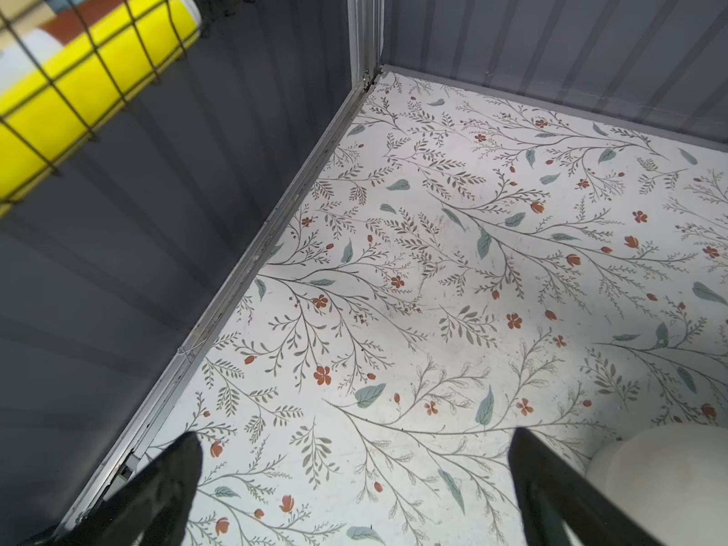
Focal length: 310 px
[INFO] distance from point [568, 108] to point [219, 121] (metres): 0.493
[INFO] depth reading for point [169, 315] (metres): 0.315
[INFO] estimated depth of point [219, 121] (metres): 0.292
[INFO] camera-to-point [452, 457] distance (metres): 0.283
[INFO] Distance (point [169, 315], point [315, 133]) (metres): 0.304
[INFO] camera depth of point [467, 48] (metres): 0.464
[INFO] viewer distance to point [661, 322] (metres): 0.335
